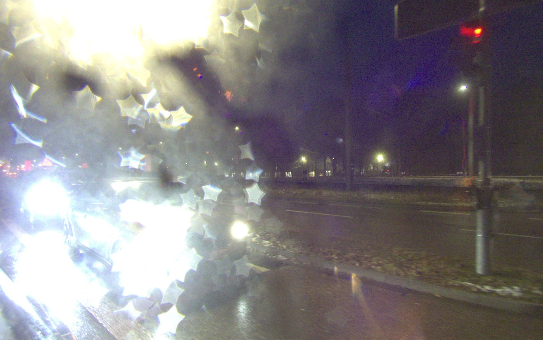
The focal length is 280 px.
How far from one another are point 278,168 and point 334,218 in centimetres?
5241

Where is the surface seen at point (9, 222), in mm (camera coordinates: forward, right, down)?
(9280, -8476, 1706)

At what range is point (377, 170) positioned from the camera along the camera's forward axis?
50.5 meters

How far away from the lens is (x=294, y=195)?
16.4 metres

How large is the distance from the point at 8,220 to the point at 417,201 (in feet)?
51.4

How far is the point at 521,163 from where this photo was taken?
3819cm

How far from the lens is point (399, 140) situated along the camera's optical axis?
1687 inches

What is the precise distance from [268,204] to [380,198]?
5343 millimetres

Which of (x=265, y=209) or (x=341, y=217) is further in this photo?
(x=265, y=209)

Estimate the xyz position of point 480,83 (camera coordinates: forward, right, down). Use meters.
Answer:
(3.48, 2.63, -1.03)

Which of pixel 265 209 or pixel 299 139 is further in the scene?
pixel 299 139

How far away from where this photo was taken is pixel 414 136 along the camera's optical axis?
43056 millimetres

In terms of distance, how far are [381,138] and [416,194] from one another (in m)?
35.7

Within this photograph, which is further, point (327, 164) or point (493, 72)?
point (327, 164)

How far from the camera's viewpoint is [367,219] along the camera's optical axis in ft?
29.4

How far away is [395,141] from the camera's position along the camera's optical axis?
47.1 m

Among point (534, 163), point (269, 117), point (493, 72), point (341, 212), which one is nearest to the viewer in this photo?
point (493, 72)

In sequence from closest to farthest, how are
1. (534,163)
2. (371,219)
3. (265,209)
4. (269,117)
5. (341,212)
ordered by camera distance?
1. (371,219)
2. (341,212)
3. (265,209)
4. (534,163)
5. (269,117)

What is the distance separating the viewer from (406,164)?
47195 millimetres

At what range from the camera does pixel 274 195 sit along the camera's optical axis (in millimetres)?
17045

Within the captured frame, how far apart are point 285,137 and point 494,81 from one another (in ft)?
214

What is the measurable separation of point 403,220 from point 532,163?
48.9 m

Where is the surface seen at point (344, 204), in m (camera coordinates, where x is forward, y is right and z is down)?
(13.13, 3.61, 1.62)
